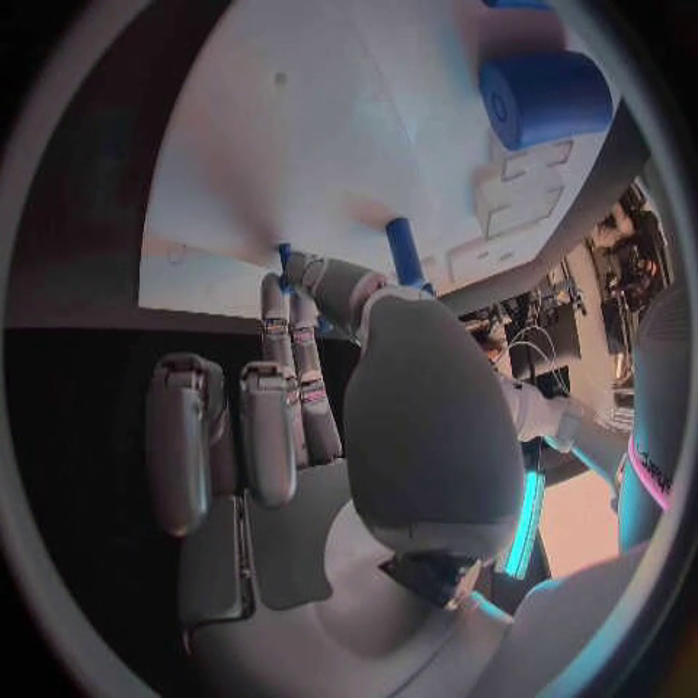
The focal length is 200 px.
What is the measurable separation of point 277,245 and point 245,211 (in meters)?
0.03

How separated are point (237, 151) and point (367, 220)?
83 millimetres

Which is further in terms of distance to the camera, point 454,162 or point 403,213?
point 403,213

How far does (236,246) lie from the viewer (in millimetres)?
104

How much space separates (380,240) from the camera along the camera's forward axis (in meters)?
0.14

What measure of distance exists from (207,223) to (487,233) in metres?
0.19

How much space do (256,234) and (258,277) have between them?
59 mm

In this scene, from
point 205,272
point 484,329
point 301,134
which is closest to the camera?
point 301,134

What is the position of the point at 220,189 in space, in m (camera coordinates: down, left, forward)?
(-0.058, 0.057, 0.068)

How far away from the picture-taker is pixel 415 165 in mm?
84

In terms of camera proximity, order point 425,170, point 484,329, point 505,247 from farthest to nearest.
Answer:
point 484,329, point 505,247, point 425,170

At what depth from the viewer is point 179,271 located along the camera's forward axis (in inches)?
4.44

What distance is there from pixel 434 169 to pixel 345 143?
0.06m

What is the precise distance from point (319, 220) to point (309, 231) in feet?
0.03

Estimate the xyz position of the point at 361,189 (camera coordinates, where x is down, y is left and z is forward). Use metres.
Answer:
(-0.069, -0.009, 0.093)

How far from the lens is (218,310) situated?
19.0 centimetres

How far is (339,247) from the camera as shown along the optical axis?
0.451 ft

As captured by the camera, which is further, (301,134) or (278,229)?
(278,229)

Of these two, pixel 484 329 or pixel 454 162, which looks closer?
pixel 454 162

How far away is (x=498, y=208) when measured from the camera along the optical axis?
0.10 metres

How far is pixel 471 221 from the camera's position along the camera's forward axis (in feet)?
0.44

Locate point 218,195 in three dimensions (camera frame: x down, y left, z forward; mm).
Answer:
(-58, 60, 70)

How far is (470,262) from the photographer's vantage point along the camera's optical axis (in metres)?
0.20
